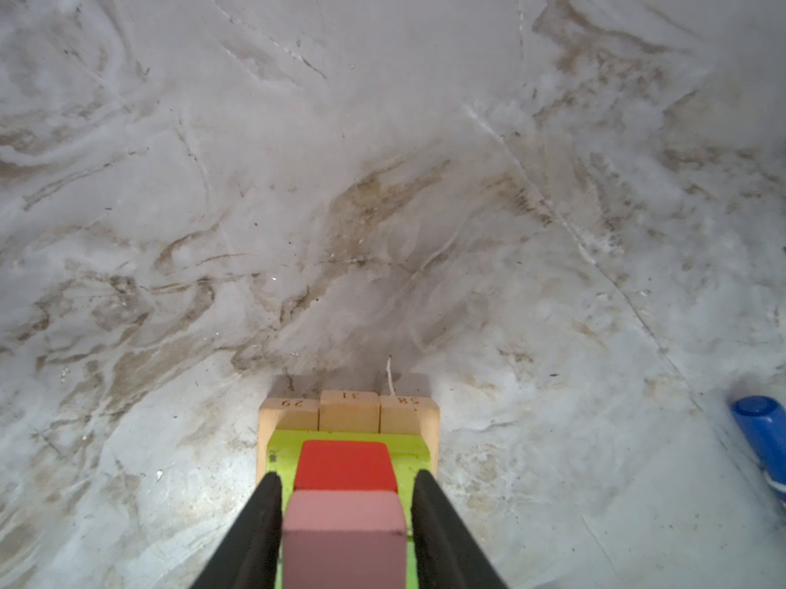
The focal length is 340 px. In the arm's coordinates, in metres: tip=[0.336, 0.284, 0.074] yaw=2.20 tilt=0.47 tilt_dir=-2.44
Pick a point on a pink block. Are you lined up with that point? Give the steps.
Pink block: at (343, 528)
Spot straight below the gripper: (344, 491)
Offset right in the picture ≈ 0.001 m
Offset up in the picture ≈ 0.001 m
Picture right, in the arm's axes = (cos(yaw), sin(yaw)) = (cos(2.20), sin(2.20)) = (-0.589, 0.808)
Picture up, in the arm's axes = (-sin(yaw), cos(yaw)) = (-0.808, -0.589)
Move = offset right × picture right + offset up × picture up = 0.001 × (-0.589, 0.808) + 0.001 × (-0.808, -0.589) = (-0.001, 0.000) m
Target = tip + move = (0.336, 0.284) + (-0.001, 0.000) = (0.335, 0.284) m
Distance to move = √((-0.001)² + 0.000²) = 0.001 m
Lined up (within 0.02 m)? 0.001 < 0.02, so yes
